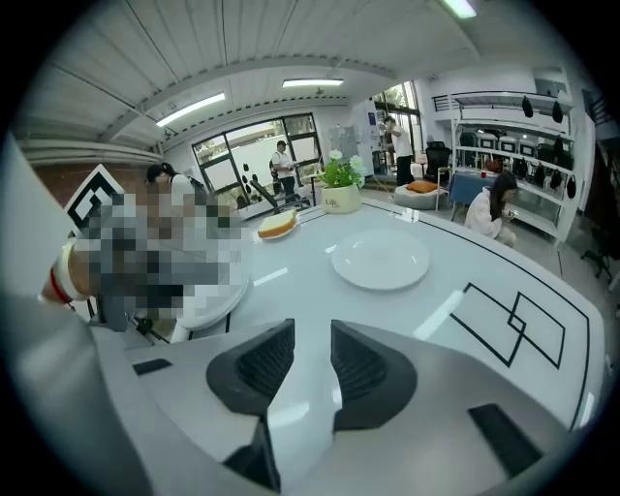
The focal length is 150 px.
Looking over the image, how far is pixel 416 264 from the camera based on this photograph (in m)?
0.183

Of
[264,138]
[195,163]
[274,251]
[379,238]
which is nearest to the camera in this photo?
[379,238]

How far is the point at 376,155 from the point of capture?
13.750ft

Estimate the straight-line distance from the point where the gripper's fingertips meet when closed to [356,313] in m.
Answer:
0.082

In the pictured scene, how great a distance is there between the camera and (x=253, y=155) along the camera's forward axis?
351.0 cm

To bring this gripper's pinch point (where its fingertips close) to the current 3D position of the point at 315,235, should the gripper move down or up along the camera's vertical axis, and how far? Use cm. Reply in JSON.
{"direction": "up", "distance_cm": 8.8}

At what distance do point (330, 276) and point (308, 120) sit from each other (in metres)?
5.135

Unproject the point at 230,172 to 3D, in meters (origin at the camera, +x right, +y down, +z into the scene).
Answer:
(-2.293, -2.162, 3.469)

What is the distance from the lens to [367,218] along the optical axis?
0.366 meters

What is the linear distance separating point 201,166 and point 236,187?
1.151m

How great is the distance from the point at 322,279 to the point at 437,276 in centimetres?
16.8

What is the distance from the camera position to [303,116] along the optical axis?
3.418 metres

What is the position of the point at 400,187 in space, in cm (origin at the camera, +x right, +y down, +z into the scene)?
(172.1, -123.2, 246.8)

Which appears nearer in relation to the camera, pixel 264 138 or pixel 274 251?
pixel 274 251

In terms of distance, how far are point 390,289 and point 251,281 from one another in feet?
0.760

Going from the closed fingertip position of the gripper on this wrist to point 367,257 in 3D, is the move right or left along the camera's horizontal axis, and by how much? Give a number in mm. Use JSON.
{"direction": "right", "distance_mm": 98}

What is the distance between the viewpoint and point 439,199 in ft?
5.917

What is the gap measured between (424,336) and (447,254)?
156 mm

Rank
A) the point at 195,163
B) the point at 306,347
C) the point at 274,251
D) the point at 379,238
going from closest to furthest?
the point at 306,347 → the point at 379,238 → the point at 274,251 → the point at 195,163

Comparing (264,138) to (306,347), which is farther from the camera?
(264,138)

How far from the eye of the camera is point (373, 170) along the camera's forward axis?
4.252 meters

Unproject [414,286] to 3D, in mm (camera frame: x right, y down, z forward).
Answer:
(132, 47, 165)

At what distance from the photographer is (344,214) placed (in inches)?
16.64

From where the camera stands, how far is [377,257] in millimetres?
226

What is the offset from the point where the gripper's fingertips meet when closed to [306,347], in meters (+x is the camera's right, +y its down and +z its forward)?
(0.001, 0.051, 0.033)

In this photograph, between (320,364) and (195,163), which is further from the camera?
(195,163)

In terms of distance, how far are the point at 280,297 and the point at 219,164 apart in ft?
15.176
